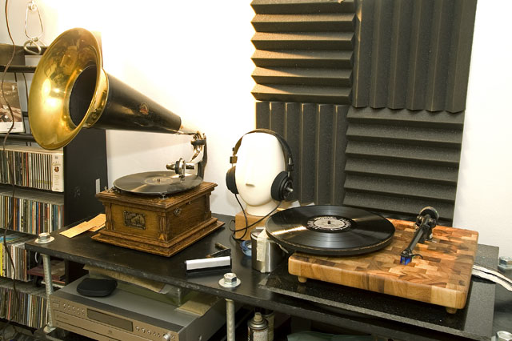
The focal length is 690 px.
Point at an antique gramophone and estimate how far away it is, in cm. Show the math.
Position in the image: (122, 108)
Edge pixels: (48, 47), (192, 242)
Apparent span = sqrt((192 - 48)^2 + (242 - 47)^2) = 242 px
Real span ≈ 66.6 cm
Depth = focal length * real span / apparent span = 690 * 66.6 / 242 = 189.9 cm
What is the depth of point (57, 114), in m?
1.894
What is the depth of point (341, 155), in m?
1.996
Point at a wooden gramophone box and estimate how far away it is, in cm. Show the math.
Position in the image: (158, 220)
Edge pixels: (94, 236), (220, 222)
Apparent span = sqrt((220 - 94)^2 + (236 - 222)^2) = 127 px
Real span ≈ 34.8 cm
Depth = focal length * real span / apparent span = 690 * 34.8 / 127 = 189.1 cm
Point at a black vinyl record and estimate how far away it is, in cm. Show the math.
Position in the image: (330, 230)
Edge pixels: (266, 226), (394, 233)
Apparent span = sqrt((394 - 266)^2 + (233 - 226)^2) = 128 px
Real span ≈ 30.2 cm
Depth = focal length * real span / apparent span = 690 * 30.2 / 128 = 162.8 cm
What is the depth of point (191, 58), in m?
2.188
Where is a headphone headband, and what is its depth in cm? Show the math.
Position in the image: (281, 142)
Edge pixels: (237, 141), (290, 152)
Apparent span = sqrt((290 - 237)^2 + (152 - 141)^2) = 54 px
Real span ≈ 15.0 cm
Depth = focal length * real span / apparent span = 690 * 15.0 / 54 = 191.7 cm
